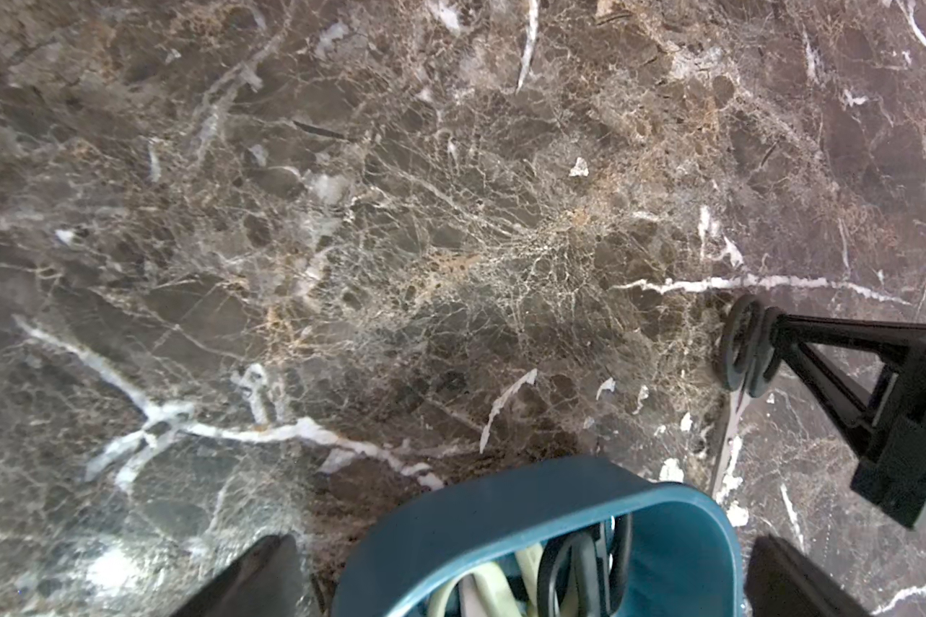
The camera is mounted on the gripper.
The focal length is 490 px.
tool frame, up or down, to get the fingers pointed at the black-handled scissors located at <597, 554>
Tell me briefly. It's down in the gripper's frame.
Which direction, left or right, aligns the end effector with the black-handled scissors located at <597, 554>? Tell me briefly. I'd say right.
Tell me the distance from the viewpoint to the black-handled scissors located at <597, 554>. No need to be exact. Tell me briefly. Somewhere near 215 mm.
